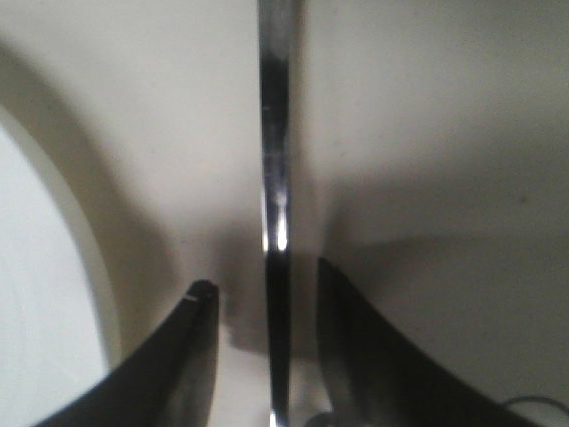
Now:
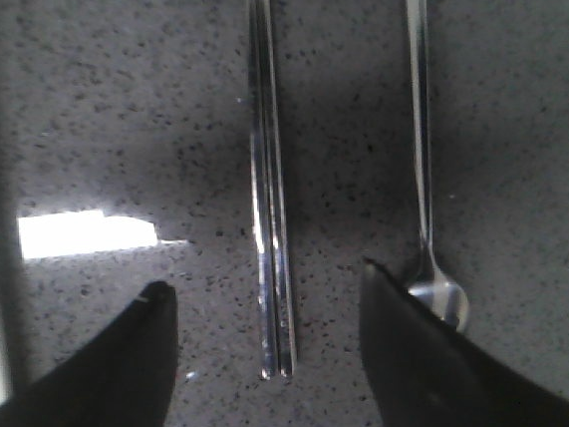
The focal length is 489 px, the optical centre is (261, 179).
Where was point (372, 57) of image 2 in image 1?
out of view
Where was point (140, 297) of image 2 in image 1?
on the gripper
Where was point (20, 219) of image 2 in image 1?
out of view
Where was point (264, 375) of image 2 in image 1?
out of view
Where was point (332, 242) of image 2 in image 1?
out of view
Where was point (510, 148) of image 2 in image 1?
out of view
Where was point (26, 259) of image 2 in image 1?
out of view
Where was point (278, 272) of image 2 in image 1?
out of view
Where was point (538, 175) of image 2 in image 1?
out of view
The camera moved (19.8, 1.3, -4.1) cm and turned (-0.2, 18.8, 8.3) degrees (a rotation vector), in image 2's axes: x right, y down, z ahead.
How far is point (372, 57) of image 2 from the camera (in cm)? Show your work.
Match in image 1: out of view, so can't triangulate
Depth: about 18.4 cm
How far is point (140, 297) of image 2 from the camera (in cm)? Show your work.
Match in image 1: it moves with the camera, so can't triangulate
Depth: about 10.3 cm
